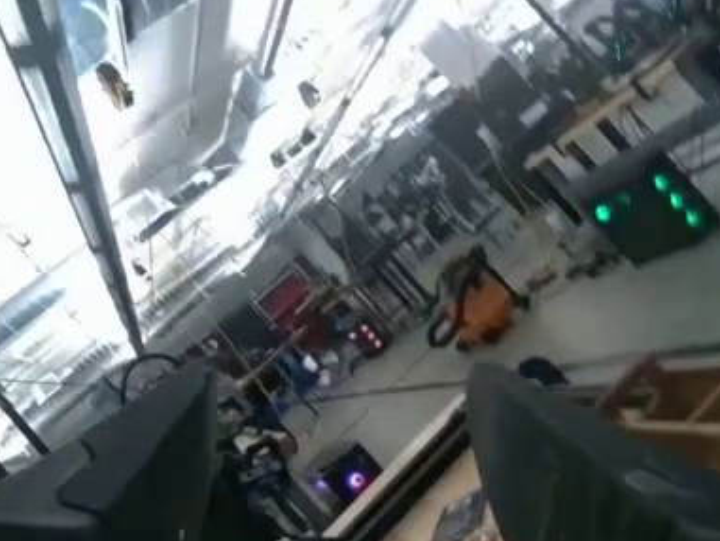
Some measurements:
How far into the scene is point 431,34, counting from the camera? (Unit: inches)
Roughly 159.6 in
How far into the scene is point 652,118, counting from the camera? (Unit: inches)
Roughly 131.2 in
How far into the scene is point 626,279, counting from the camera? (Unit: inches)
Roughly 140.5 in
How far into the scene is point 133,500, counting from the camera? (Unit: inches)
Roughly 2.3 in
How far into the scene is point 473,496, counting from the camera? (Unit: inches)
Roughly 26.5 in
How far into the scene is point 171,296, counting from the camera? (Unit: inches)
Roughly 168.1 in
